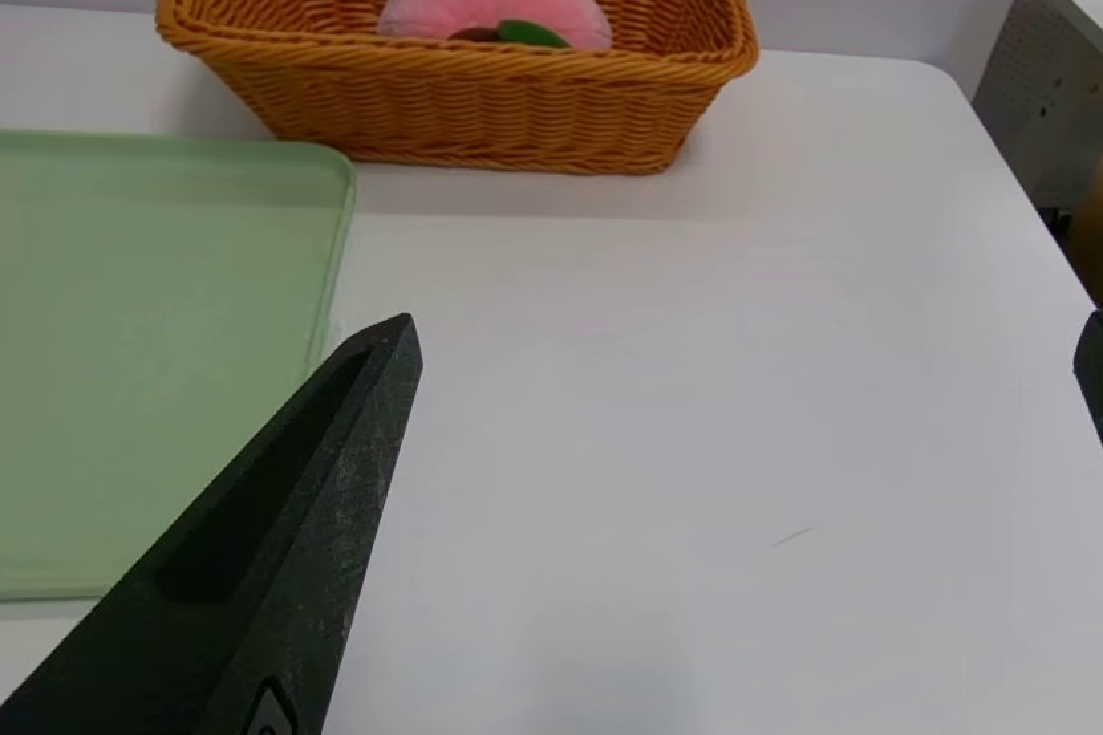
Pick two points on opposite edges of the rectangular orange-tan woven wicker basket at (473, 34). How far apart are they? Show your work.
Actual span ≈ 28.7 cm
Opposite edges: (157, 13), (757, 53)
Span in pixels = sqrt((757 - 157)^2 + (53 - 13)^2) = 601 px
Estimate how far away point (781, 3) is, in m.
0.601
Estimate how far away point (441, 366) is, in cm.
38.7
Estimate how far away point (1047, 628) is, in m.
0.336
